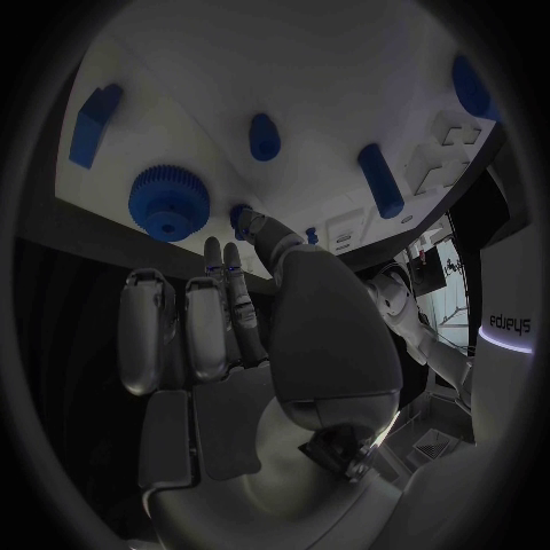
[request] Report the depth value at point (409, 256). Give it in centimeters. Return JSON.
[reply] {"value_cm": 126.5}
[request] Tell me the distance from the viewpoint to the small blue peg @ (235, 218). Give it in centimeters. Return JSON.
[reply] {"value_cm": 12.6}
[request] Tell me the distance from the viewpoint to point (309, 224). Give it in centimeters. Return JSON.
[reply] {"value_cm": 18.4}
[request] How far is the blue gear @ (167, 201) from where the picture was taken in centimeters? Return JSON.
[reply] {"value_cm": 8.1}
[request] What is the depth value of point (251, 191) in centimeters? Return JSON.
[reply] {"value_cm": 11.6}
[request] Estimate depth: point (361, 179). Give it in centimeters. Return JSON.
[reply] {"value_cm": 10.3}
